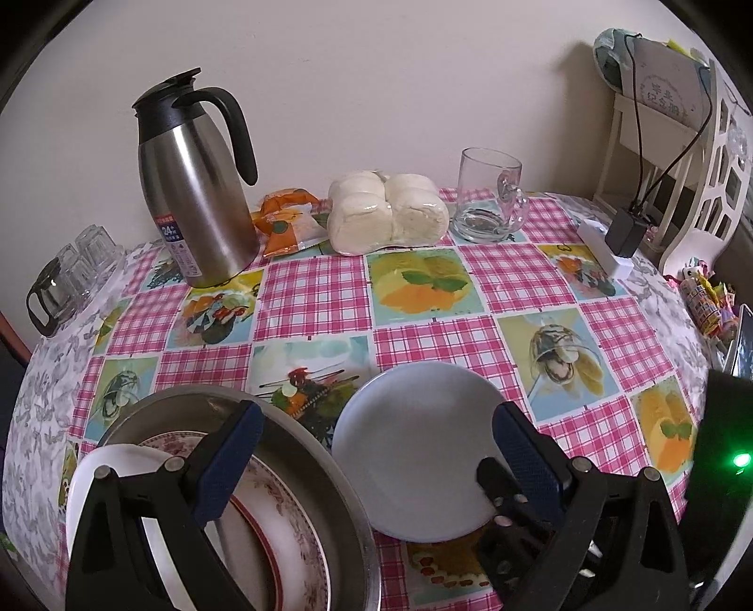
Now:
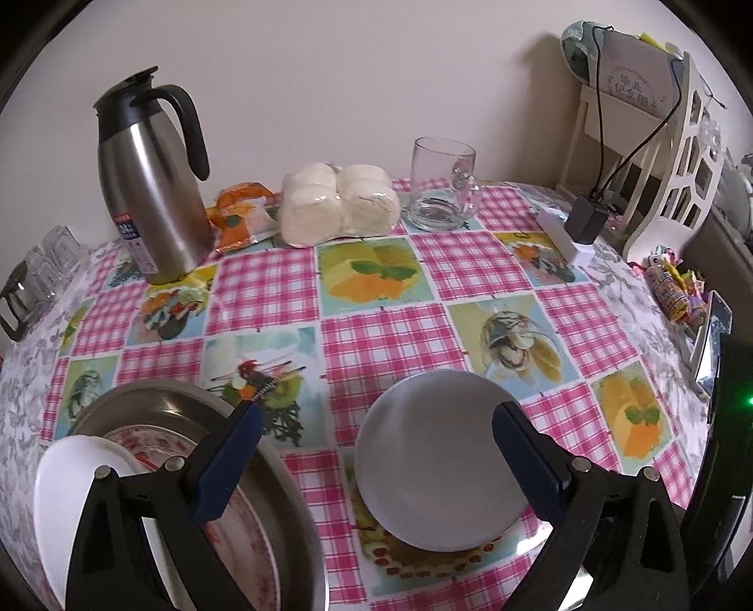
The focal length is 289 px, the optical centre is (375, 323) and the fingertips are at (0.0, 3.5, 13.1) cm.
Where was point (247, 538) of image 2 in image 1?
[298, 548]
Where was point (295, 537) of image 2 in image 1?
[344, 546]
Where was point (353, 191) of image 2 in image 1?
[403, 201]
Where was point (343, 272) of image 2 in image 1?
[394, 282]
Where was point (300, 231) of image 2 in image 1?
[349, 240]
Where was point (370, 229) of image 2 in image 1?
[419, 239]
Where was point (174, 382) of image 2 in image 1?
[218, 387]
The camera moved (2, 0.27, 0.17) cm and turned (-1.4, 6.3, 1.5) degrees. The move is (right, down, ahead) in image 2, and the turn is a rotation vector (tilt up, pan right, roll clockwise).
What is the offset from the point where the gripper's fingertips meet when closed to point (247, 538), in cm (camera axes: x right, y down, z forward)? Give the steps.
In image 1: (298, 548)
Lens distortion: too large to triangulate
Depth by eye ~ 13.2 cm
Right of the camera ~ -8.1 cm
Down from the camera ~ 13.7 cm
From the fingertips = (right, down, depth) - fingertips = (-8.1, 13.7, 13.2) - (0.0, 3.5, 13.1) = (-8.1, 10.2, 0.1) cm
Between the fingers? no
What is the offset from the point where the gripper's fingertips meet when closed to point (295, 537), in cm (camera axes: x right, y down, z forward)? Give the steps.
In image 1: (344, 546)
Lens distortion: too large to triangulate
Depth by eye ~ 11.8 cm
Right of the camera ~ -4.2 cm
Down from the camera ~ 11.4 cm
From the fingertips = (right, down, depth) - fingertips = (-4.2, 11.4, 11.8) - (0.0, 3.5, 13.1) = (-4.2, 7.9, -1.3) cm
Between the fingers? no
